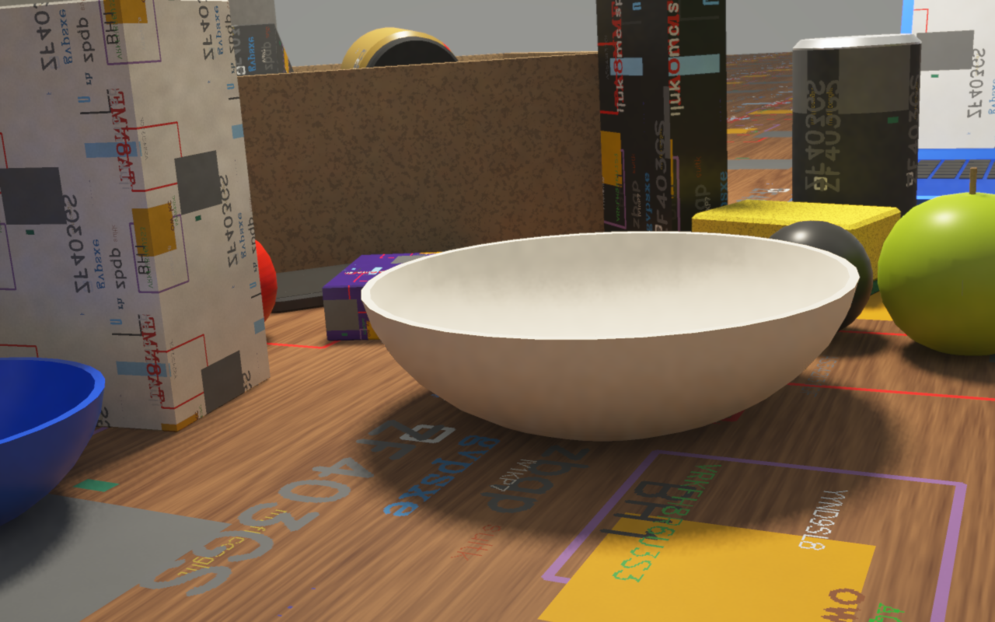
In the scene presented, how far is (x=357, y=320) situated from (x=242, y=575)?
0.23m

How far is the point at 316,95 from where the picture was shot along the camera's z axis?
0.65 m

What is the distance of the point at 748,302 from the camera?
1.457ft

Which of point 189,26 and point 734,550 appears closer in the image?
point 734,550

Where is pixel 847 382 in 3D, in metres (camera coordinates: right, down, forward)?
(0.131, 0.027, 0.420)

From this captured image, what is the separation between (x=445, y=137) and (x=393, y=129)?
32 millimetres

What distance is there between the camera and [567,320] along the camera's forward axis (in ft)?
1.54

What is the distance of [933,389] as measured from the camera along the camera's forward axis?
40.7 cm

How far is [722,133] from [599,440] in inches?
11.44

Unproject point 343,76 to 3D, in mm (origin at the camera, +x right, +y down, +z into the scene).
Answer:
(-90, -137, 655)

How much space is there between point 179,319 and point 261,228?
0.848ft

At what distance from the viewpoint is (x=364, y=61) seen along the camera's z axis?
29.33 inches

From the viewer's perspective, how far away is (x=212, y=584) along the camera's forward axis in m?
0.29

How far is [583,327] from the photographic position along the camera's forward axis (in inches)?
18.37

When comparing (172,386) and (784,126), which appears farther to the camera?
(784,126)

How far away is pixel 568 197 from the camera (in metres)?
0.71

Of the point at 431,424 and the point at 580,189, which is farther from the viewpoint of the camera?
the point at 580,189
